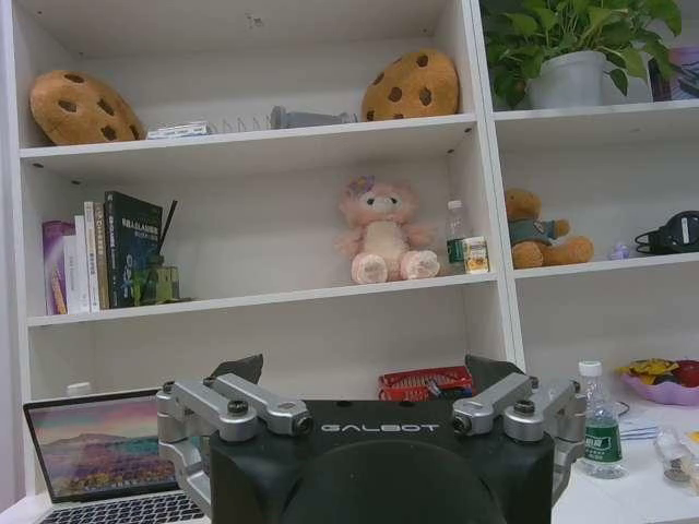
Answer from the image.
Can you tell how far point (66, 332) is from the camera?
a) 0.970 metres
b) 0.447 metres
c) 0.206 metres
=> a) 0.970 metres
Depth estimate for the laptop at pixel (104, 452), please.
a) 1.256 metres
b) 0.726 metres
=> b) 0.726 metres
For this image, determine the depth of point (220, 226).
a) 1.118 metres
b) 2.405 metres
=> a) 1.118 metres
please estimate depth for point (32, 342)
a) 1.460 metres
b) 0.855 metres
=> b) 0.855 metres
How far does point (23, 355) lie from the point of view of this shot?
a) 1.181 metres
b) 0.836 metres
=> b) 0.836 metres
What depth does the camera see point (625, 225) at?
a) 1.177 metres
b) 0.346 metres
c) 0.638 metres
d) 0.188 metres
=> a) 1.177 metres
